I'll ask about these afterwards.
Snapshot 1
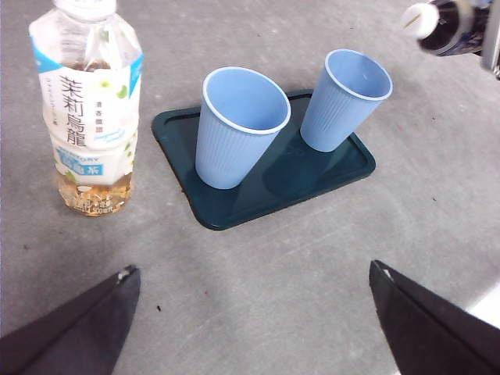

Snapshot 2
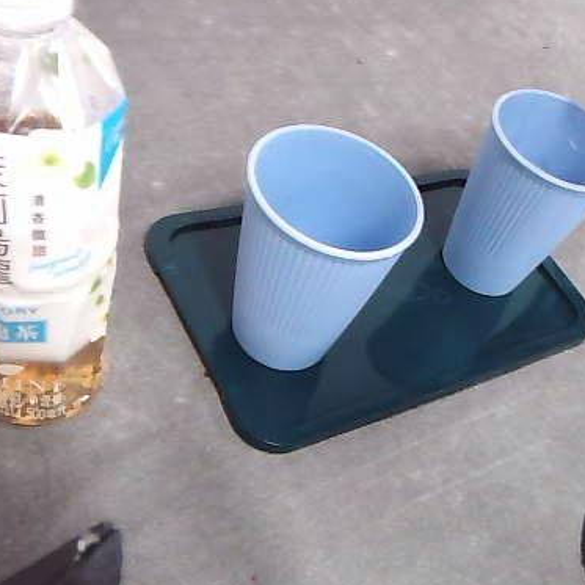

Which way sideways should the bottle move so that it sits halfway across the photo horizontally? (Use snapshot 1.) Right
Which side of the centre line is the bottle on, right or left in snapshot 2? Left
